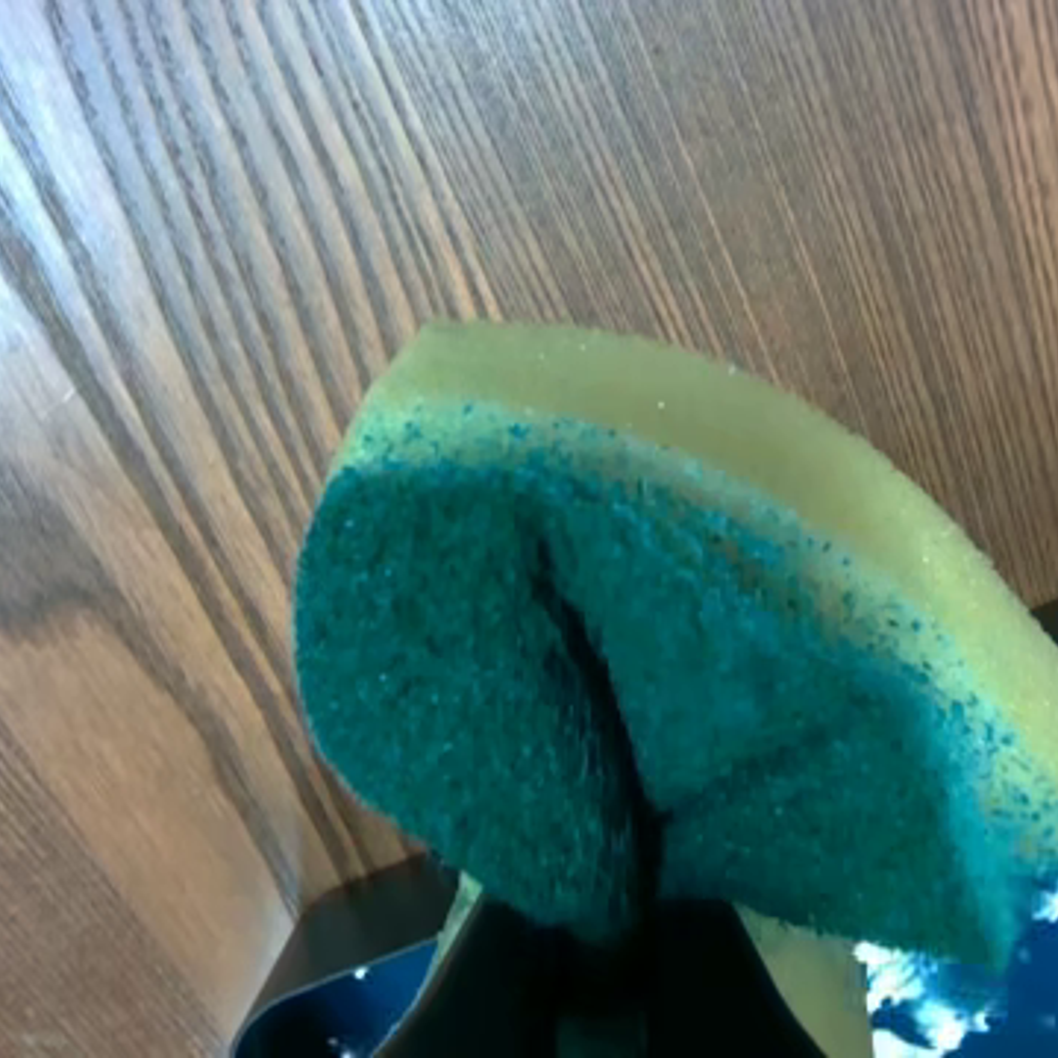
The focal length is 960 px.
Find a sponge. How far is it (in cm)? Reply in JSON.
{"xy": [639, 677], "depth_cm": 7.3}
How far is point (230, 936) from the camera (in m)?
0.259
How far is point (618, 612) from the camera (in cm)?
7.1
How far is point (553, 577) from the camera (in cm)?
7.1
